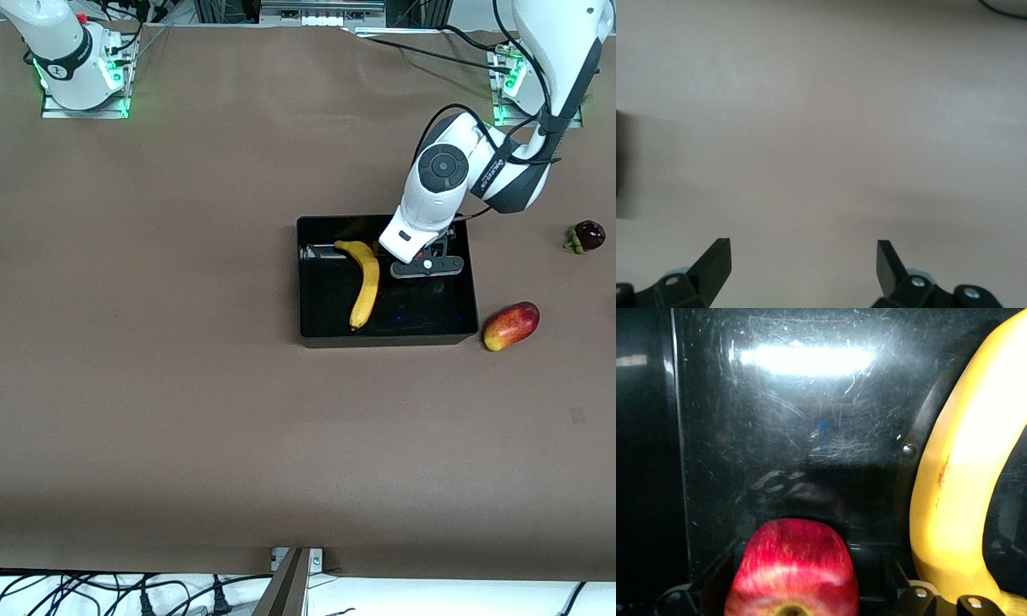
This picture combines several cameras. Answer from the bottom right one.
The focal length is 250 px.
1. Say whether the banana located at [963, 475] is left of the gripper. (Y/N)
N
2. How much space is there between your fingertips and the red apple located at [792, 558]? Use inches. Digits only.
2.0
